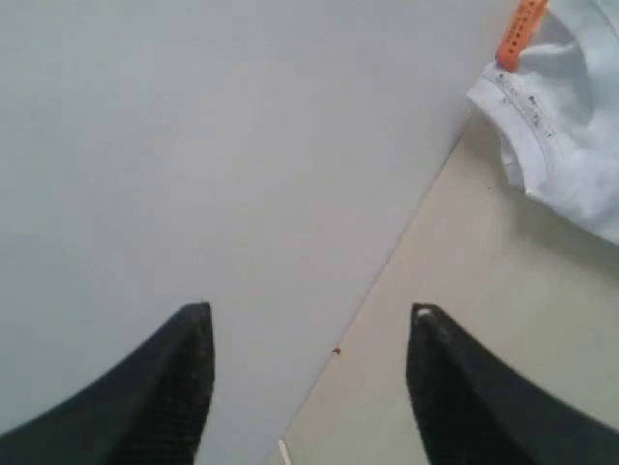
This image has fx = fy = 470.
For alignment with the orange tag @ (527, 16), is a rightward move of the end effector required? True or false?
true

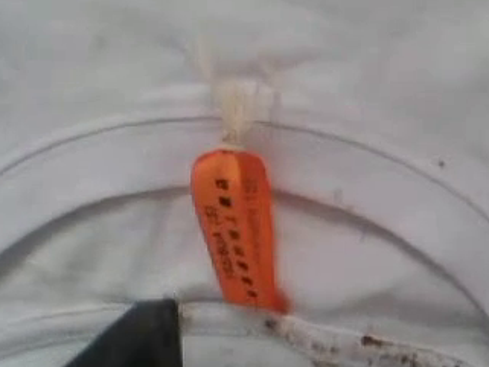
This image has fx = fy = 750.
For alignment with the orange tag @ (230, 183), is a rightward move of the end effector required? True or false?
false

